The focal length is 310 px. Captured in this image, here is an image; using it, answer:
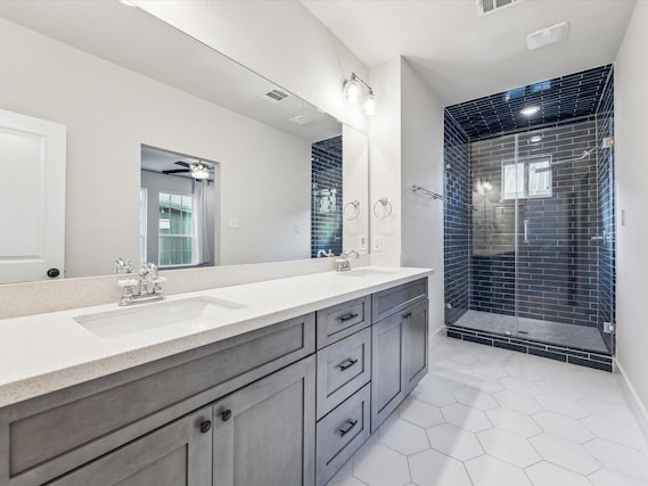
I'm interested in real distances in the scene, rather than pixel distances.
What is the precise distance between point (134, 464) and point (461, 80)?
3400 millimetres

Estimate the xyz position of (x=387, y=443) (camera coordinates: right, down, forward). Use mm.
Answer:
(335, 1051, 1636)

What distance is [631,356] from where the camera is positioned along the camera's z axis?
2038 millimetres

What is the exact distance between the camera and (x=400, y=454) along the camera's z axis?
1.55 metres

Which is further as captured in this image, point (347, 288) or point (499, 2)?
point (499, 2)

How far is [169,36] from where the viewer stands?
4.38 feet

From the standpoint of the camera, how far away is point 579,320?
11.7 feet

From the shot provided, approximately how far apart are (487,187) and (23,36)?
441 cm

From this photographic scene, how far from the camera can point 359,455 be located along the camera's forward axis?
60.8 inches

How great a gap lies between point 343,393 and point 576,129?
412 centimetres

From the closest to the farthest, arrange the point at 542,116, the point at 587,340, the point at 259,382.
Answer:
the point at 259,382, the point at 587,340, the point at 542,116

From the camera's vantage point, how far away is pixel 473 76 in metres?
2.80

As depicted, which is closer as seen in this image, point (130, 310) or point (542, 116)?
point (130, 310)

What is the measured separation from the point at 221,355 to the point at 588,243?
4289mm

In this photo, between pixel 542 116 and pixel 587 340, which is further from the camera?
pixel 542 116

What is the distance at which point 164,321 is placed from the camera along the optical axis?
1158mm

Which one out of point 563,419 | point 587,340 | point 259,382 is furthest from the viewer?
point 587,340

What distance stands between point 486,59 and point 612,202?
5.31 ft

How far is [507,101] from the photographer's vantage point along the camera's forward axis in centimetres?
324

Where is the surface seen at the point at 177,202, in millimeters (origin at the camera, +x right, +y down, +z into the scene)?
(-628, -175, 1348)

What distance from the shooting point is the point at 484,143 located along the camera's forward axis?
4.14 meters

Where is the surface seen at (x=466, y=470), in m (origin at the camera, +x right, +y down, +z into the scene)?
(0.66, 1.05, 1.44)

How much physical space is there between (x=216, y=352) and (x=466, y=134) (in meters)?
4.32
